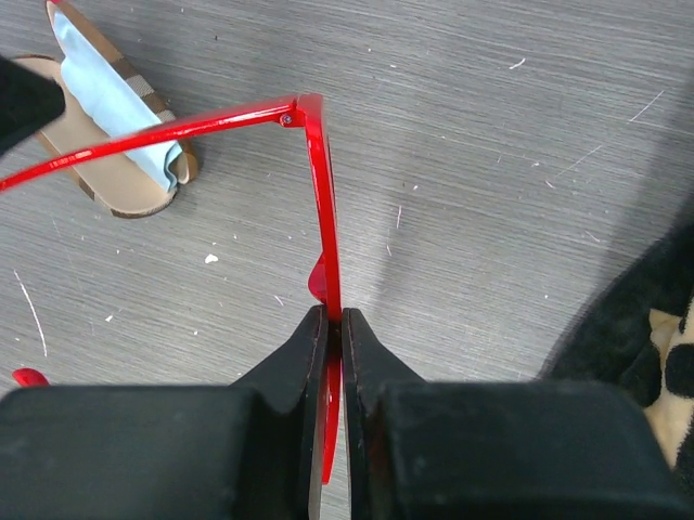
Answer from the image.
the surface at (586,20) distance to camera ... 29.3 cm.
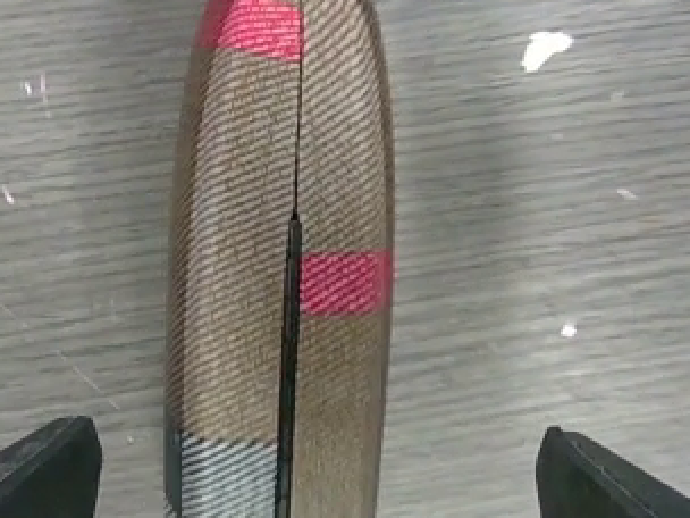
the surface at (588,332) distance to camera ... 20.8 cm.
